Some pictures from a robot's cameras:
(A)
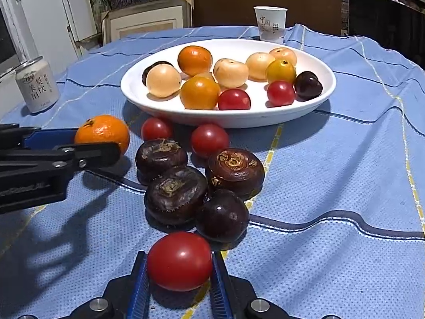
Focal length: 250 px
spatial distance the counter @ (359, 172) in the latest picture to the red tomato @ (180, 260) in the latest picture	14.6 centimeters
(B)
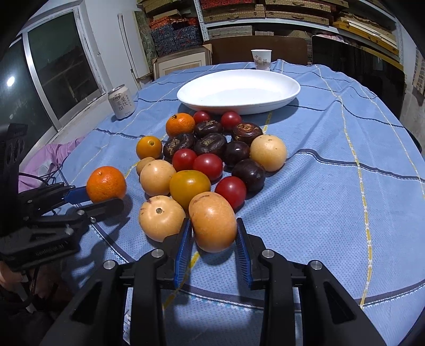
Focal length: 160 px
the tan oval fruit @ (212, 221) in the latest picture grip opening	3.0 centimeters
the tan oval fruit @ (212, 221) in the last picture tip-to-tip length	4.3 centimeters
